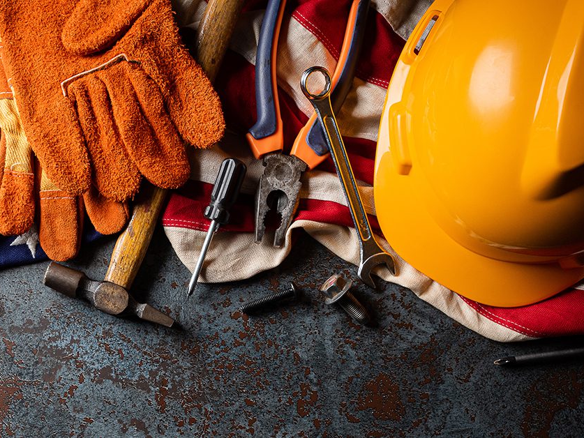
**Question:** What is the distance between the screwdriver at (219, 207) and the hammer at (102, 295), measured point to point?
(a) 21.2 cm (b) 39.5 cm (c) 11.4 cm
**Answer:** c

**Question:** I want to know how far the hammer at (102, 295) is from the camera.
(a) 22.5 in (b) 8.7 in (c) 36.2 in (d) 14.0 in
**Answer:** a

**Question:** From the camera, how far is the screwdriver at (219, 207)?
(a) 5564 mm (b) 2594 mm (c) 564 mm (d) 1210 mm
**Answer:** c

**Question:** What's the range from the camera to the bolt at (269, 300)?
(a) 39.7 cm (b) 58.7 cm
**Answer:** b

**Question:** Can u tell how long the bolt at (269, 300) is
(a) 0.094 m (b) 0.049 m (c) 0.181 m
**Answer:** b

